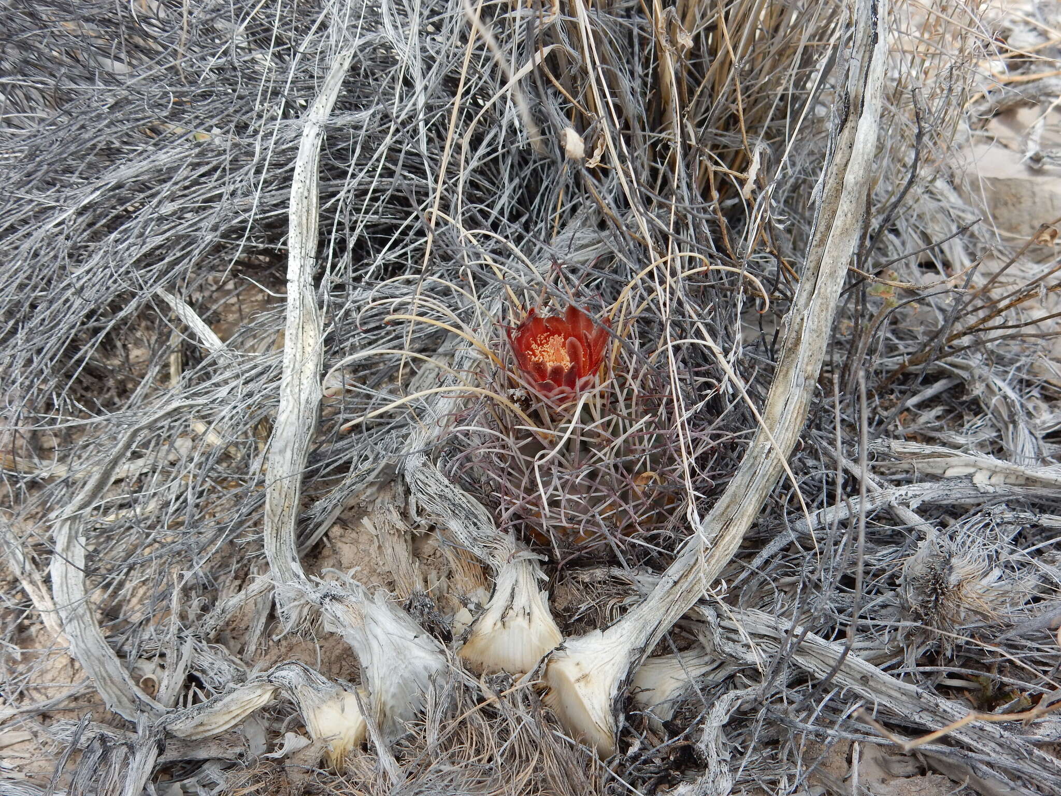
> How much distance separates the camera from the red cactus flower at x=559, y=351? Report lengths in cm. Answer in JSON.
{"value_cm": 27.4}
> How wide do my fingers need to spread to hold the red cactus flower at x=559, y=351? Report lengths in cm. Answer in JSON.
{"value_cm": 2.6}
